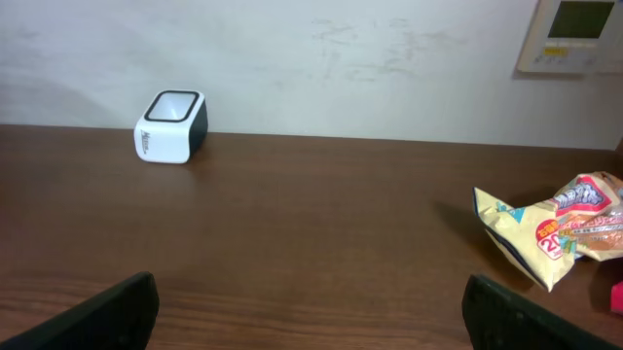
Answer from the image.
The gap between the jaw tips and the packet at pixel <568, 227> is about 35 centimeters.
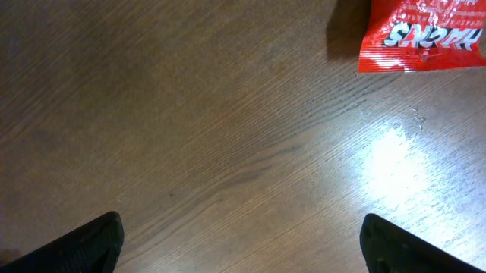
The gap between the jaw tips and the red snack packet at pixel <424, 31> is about 21 centimeters.
